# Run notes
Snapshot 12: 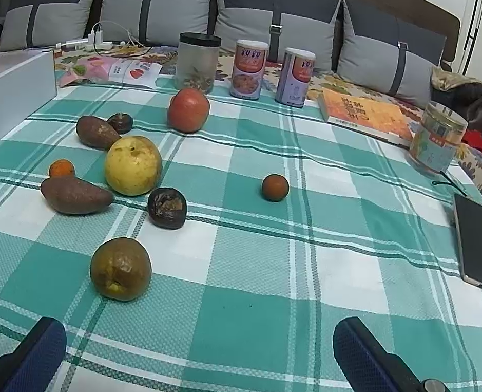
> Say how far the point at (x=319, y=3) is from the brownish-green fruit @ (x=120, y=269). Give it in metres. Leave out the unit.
1.462
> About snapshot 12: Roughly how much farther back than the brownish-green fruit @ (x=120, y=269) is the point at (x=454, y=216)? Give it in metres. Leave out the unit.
0.225
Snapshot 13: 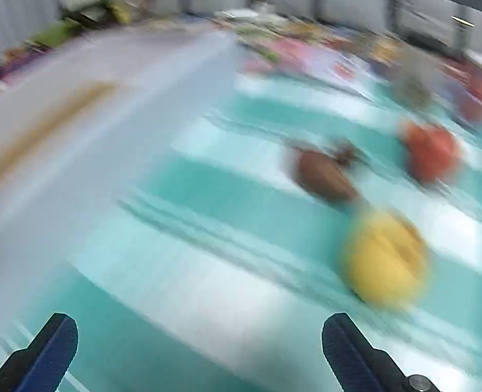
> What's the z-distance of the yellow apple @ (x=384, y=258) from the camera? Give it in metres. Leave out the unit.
0.196
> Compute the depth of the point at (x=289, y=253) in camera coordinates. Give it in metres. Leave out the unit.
0.254
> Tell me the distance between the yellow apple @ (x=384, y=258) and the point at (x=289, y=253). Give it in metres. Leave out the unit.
0.083
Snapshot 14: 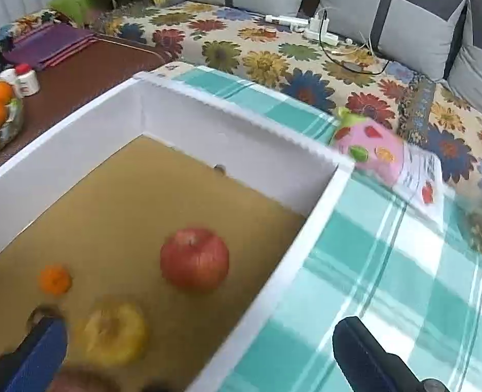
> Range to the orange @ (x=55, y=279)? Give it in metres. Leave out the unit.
0.285
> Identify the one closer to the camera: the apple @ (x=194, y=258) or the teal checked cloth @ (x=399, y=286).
apple
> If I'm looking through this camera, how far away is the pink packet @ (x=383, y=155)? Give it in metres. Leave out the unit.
0.432
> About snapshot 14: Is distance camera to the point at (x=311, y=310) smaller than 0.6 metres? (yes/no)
yes
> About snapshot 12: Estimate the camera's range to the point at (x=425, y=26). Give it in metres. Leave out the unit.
1.306
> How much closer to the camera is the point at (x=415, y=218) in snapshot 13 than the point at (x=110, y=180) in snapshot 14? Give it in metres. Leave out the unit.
0.124
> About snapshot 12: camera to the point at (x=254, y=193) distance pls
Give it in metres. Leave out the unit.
0.373
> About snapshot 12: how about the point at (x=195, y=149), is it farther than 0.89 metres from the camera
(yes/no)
no
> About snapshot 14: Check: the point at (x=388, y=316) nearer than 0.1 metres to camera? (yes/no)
no
